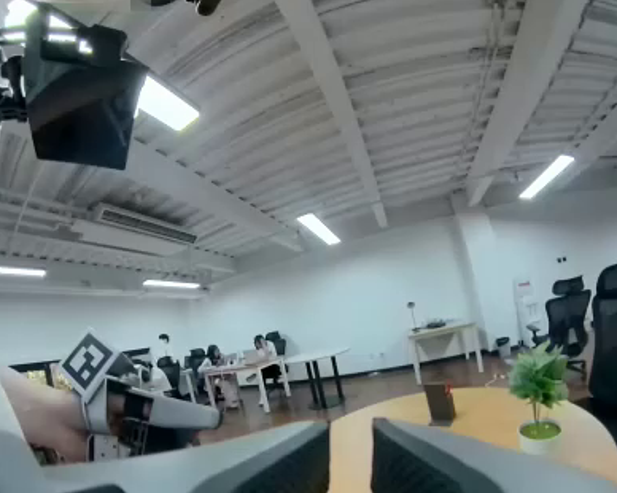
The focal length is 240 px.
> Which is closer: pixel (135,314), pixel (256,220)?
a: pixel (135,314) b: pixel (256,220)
b
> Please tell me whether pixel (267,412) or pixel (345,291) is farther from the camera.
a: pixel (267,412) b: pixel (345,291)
b
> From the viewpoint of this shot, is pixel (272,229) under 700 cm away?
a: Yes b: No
a
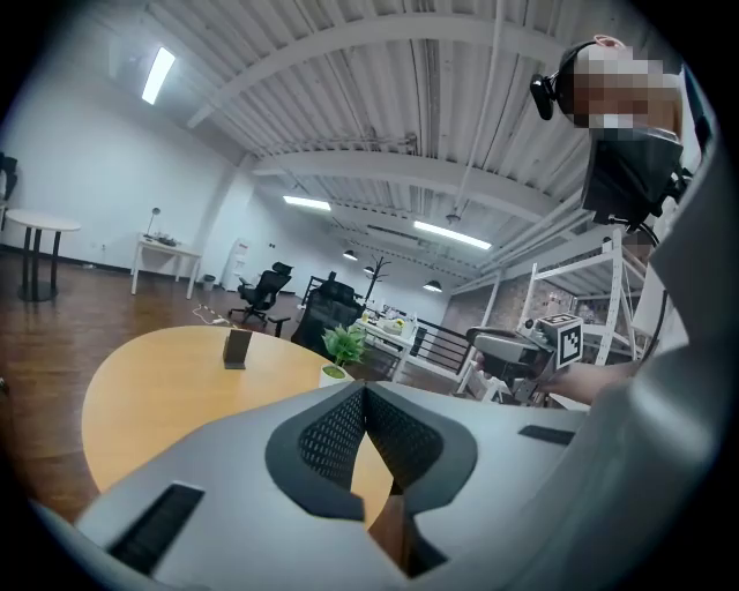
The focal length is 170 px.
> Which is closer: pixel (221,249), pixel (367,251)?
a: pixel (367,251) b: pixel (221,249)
b
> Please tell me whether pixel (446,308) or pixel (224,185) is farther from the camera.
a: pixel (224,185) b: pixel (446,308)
b
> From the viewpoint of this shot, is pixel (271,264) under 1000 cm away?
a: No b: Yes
b
